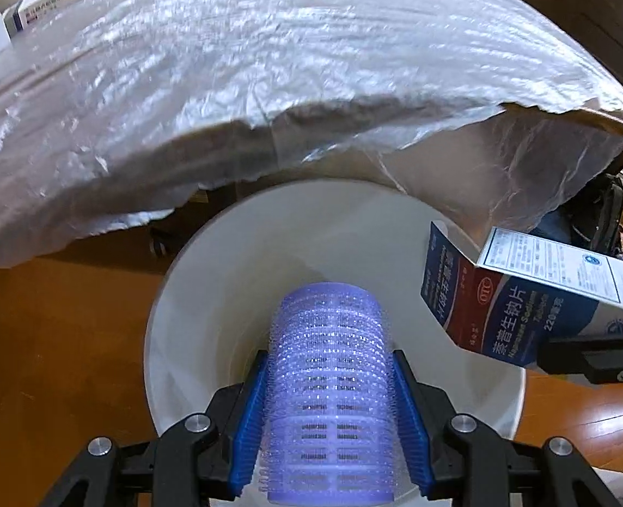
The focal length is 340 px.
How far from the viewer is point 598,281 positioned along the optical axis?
4.19 inches

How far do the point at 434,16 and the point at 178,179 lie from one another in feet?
0.492

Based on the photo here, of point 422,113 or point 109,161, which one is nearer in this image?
point 109,161

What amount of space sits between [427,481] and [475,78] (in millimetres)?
130

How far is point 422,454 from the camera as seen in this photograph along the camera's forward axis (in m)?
0.065

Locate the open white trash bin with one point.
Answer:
(201, 319)

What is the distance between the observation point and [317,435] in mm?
81

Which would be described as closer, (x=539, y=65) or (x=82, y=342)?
(x=539, y=65)

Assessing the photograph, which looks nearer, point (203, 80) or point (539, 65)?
point (203, 80)

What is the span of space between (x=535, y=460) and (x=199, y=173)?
11.0 centimetres

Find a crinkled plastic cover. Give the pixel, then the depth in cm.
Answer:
(222, 89), 8.2 cm

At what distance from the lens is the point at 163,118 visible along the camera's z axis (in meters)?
0.074

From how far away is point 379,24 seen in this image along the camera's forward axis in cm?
11.4

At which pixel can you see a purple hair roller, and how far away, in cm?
(328, 394), 8.9 cm

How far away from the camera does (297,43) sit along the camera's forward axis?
3.81 inches

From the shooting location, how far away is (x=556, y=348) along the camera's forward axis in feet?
0.359

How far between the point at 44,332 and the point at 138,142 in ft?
4.221

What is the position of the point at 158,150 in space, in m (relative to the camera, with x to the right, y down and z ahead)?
(-0.036, -0.025, 0.071)

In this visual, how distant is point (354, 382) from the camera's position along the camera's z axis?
92 millimetres

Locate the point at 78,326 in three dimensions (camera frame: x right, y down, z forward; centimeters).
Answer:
(-80.9, 22.8, 93.5)
